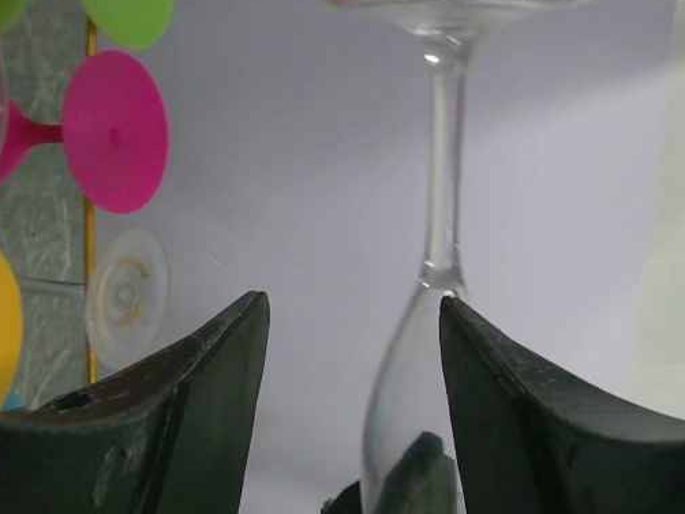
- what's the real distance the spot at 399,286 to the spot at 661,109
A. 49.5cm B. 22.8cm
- A. 49.5cm
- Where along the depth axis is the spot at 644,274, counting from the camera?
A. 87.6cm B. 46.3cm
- A. 87.6cm
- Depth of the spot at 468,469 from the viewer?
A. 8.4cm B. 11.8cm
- B. 11.8cm
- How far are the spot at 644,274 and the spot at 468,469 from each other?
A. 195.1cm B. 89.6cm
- B. 89.6cm
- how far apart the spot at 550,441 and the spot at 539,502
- 1.1cm.
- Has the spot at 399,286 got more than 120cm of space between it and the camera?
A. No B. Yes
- A. No
